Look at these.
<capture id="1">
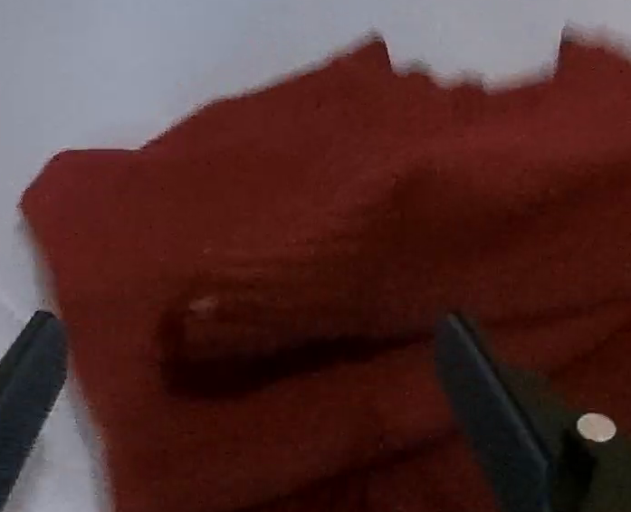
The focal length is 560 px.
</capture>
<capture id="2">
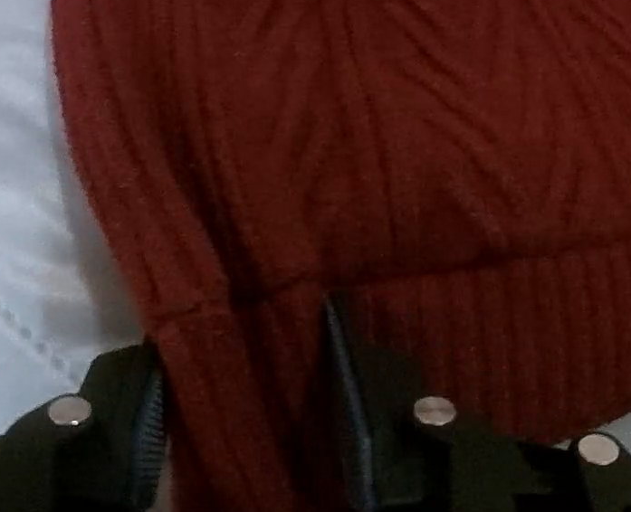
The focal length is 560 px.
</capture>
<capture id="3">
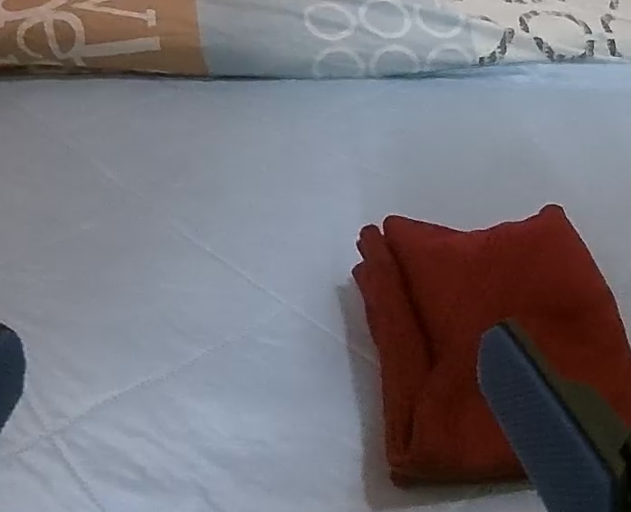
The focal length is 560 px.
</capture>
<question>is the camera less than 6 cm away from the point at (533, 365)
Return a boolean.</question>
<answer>False</answer>
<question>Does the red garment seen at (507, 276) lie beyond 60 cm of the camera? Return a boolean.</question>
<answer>False</answer>
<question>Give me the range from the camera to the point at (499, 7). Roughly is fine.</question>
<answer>About 97 cm</answer>
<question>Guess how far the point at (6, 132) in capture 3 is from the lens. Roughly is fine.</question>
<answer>About 76 cm</answer>
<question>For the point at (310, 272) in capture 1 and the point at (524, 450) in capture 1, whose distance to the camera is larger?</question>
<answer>The point at (310, 272) in capture 1</answer>
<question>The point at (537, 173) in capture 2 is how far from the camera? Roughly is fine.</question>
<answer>About 13 cm</answer>
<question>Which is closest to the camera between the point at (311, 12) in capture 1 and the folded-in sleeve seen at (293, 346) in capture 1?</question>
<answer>The folded-in sleeve seen at (293, 346) in capture 1</answer>
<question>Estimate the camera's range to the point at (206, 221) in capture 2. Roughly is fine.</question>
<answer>About 12 cm</answer>
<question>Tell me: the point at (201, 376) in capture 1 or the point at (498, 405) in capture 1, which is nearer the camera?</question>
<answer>The point at (498, 405) in capture 1</answer>
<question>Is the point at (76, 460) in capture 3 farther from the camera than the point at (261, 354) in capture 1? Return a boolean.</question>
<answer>True</answer>
